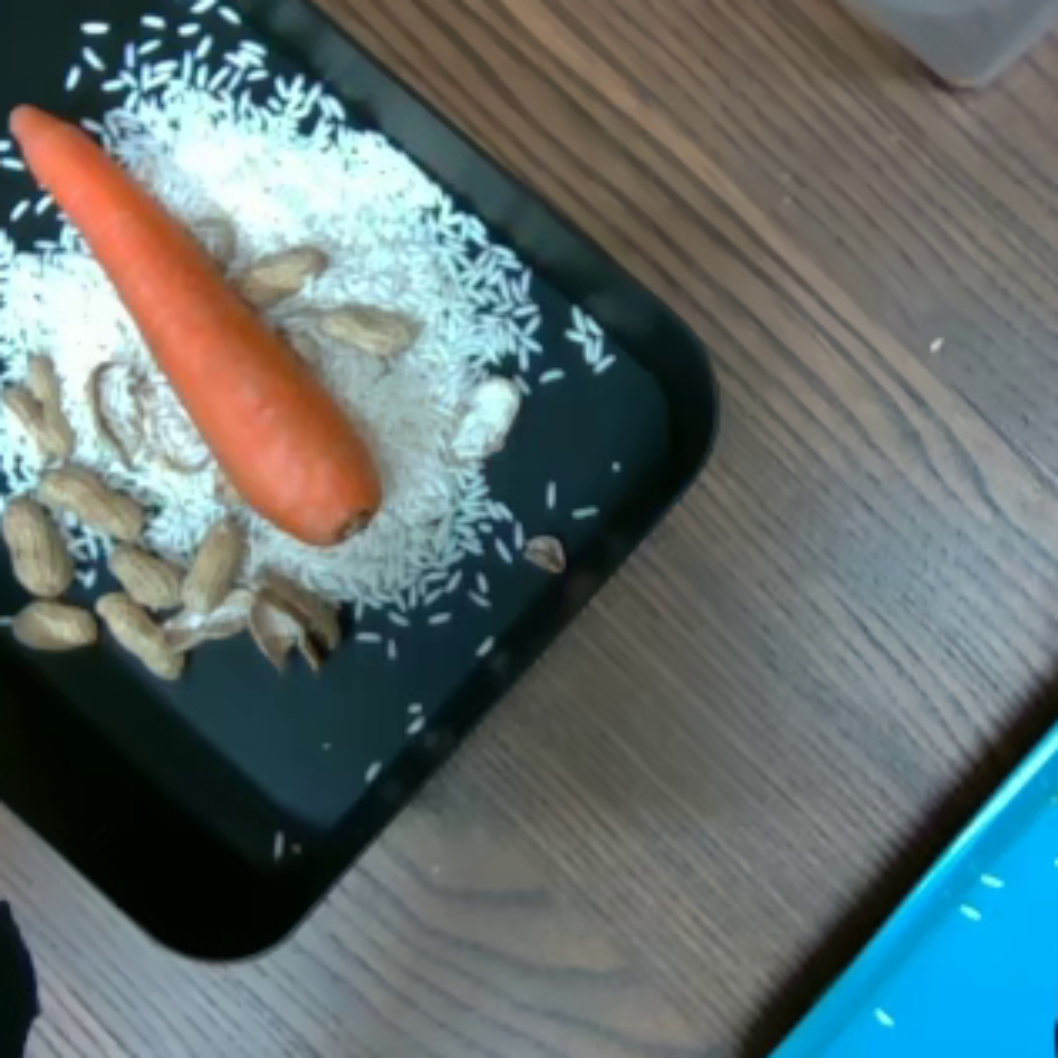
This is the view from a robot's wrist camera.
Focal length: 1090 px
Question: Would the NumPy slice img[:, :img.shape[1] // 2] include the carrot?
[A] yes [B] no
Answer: [A]

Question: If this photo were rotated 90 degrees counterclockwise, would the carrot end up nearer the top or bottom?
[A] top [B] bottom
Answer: [B]

